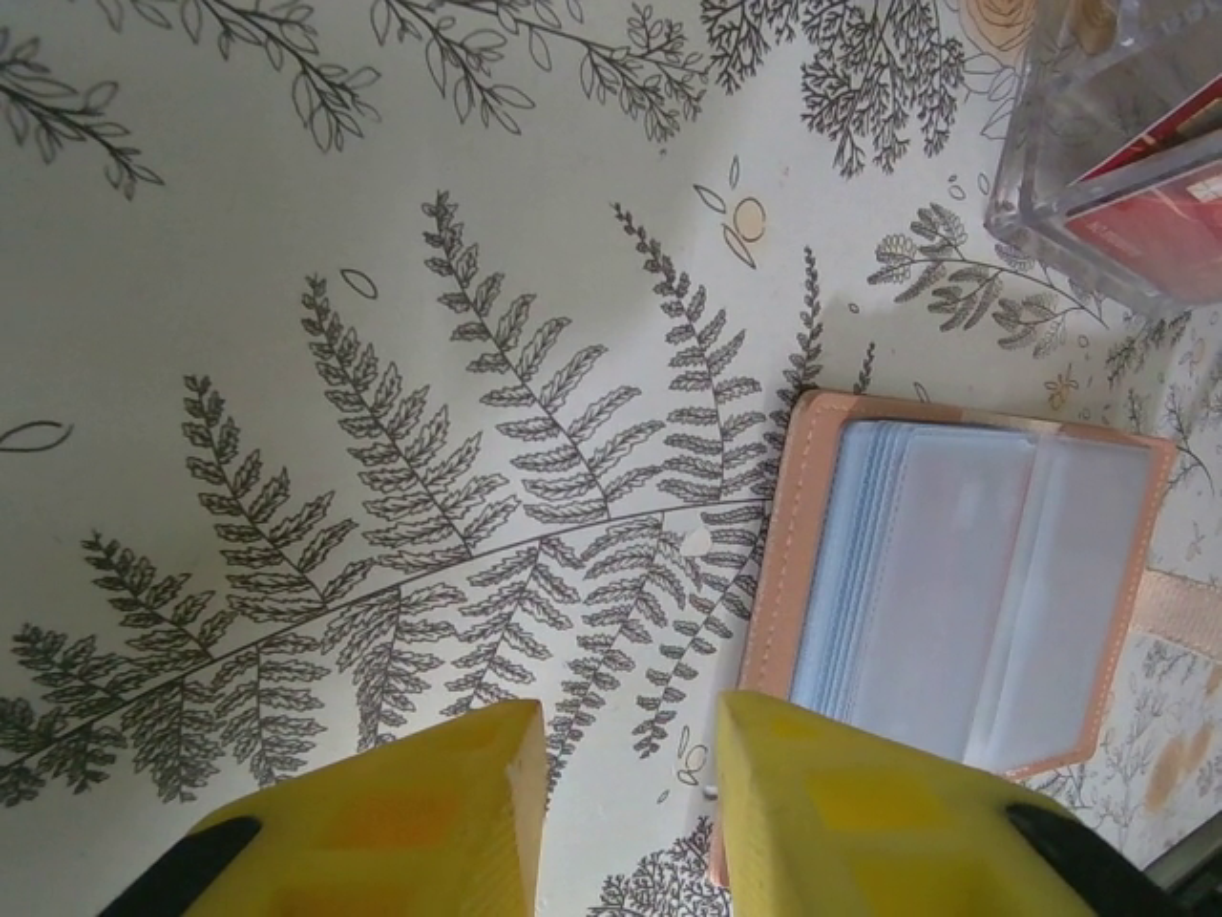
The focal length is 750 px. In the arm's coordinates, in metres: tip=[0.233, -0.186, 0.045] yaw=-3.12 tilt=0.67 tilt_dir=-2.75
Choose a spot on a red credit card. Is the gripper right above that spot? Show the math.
Red credit card: at (1159, 228)
Where the gripper would land: (511, 639)
Error right in the image ≈ 0.159 m
Error up in the image ≈ 0.067 m
Image right, in the arm's axes = (cos(yaw), sin(yaw)) = (cos(-3.12), sin(-3.12)) = (-1.000, -0.022)
Image up, in the arm's axes = (-sin(yaw), cos(yaw)) = (0.022, -1.000)
Move = error right · image right + error up · image up = 0.159 · (-1.000, -0.022) + 0.067 · (0.022, -1.000) = (-0.158, -0.070) m
Goal = tip + move = (0.233, -0.186) + (-0.158, -0.070) = (0.075, -0.256) m
Length of the move = √((-0.158)² + (-0.070)²) = 0.173 m
Lined up (within 0.02 m)? 0.173 ≥ 0.02, so no
